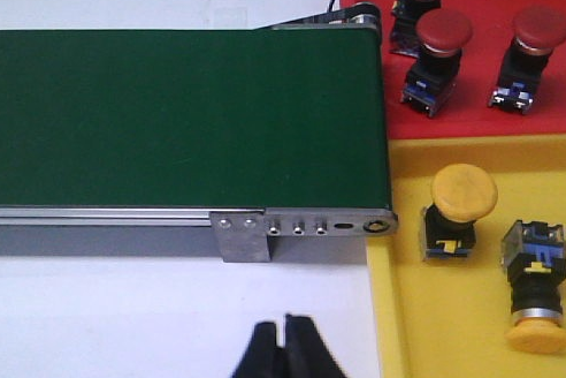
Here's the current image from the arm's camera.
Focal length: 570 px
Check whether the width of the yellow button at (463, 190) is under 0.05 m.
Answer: Yes.
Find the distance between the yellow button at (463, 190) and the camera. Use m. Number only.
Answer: 0.333
